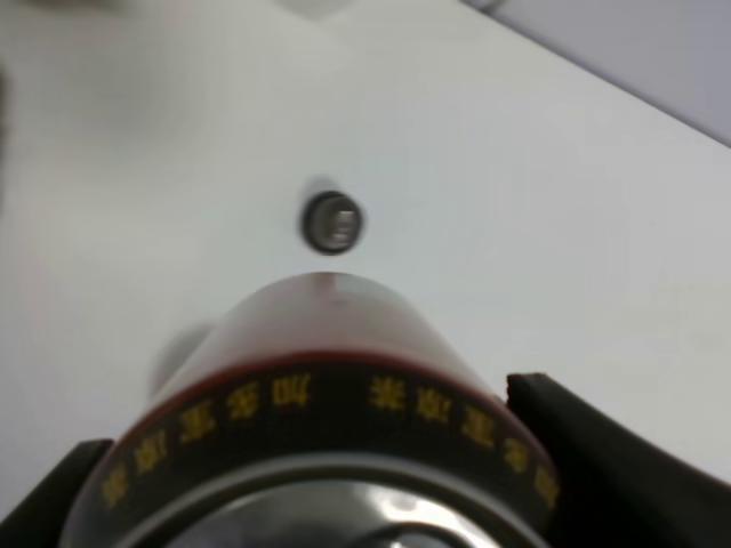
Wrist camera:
camera depth of the spot at pixel x=336, y=220	37.4 centimeters.
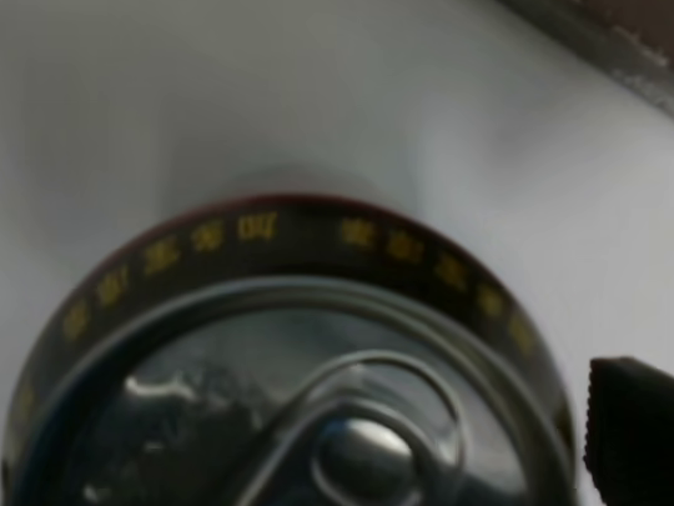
camera depth of the spot at pixel x=352, y=79	17.9 centimeters.
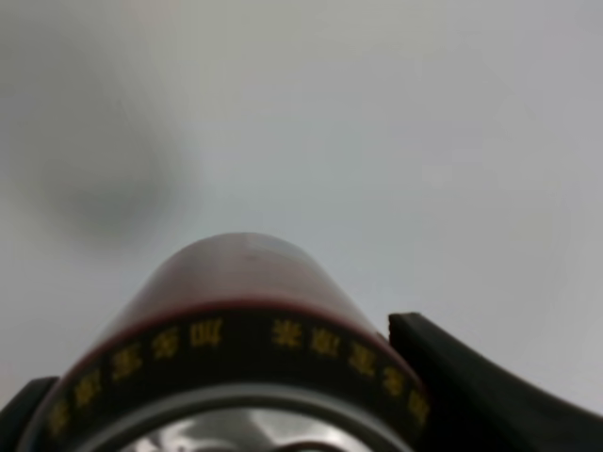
camera depth of the spot at pixel x=123, y=286	26.5 centimeters.
